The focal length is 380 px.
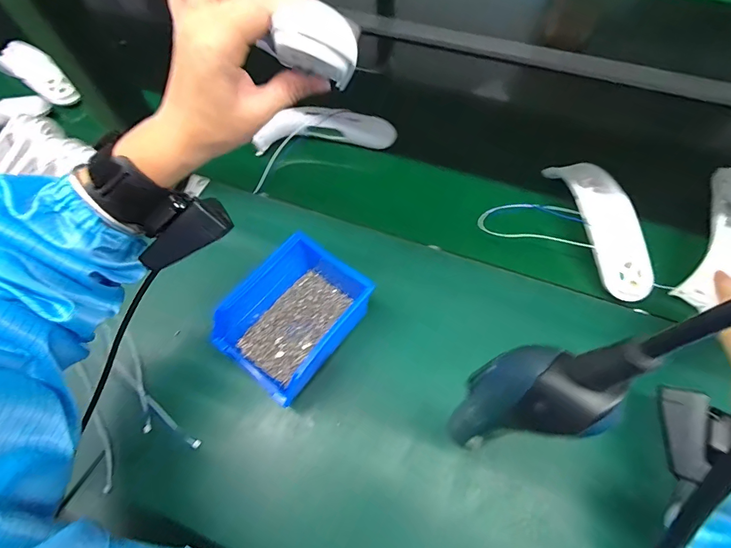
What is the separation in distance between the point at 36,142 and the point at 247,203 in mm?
289

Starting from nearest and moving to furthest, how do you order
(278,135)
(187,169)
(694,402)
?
1. (187,169)
2. (694,402)
3. (278,135)

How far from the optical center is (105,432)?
1.235ft

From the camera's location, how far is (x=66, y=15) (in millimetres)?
410

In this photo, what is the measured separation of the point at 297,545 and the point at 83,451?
0.23m

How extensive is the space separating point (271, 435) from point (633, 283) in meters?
0.42

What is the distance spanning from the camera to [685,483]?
30.4 cm

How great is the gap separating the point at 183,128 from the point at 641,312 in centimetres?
49.3

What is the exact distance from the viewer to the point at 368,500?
360mm

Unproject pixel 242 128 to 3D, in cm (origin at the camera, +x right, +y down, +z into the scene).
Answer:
(-8.3, -9.8, 25.6)

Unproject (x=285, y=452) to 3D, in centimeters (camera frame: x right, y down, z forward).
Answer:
(-7.8, 17.4, 37.0)

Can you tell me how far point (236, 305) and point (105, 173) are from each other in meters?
0.17

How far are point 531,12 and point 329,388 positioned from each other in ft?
4.39

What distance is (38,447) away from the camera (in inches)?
9.21

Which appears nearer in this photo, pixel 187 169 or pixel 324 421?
pixel 187 169

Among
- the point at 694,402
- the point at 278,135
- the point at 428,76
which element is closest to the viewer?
the point at 694,402

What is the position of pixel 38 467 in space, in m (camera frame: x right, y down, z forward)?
(-0.198, 0.117, 0.230)

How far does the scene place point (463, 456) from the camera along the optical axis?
363mm

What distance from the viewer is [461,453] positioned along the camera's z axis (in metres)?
0.36

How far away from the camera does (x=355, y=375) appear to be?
400mm

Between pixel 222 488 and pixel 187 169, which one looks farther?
pixel 222 488

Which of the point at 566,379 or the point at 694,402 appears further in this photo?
the point at 694,402

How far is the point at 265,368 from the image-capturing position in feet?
1.29
